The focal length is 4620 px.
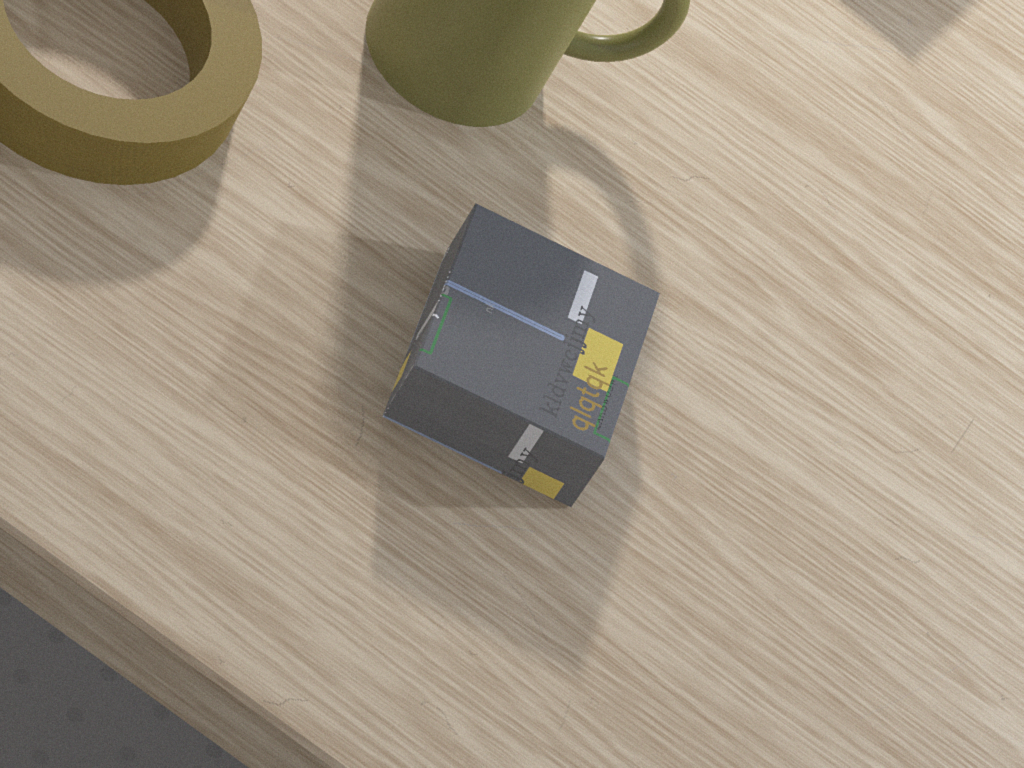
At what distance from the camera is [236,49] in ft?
5.289

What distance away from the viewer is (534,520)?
1571 mm

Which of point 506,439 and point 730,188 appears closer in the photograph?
point 506,439

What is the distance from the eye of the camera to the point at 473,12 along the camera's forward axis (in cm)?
162.2

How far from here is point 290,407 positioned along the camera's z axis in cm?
155.9

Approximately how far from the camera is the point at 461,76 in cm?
164.5

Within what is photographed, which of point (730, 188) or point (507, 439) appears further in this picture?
point (730, 188)

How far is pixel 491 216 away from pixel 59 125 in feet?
0.506

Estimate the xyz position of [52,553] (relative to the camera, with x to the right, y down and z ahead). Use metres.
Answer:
(-0.148, 0.055, 1.486)

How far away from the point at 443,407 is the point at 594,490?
0.216 feet

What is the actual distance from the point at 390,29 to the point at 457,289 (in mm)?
125

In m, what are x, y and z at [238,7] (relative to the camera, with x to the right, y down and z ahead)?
(-0.096, -0.132, 1.624)

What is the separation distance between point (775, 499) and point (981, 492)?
3.38 inches

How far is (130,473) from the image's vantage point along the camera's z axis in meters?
1.517

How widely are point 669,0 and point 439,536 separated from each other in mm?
232

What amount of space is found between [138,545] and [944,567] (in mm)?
303

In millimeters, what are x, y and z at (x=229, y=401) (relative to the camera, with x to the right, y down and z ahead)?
(-95, 6, 1551)

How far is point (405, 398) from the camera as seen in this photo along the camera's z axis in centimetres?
156.1

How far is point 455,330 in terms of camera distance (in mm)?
1565

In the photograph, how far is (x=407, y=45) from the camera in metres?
1.649
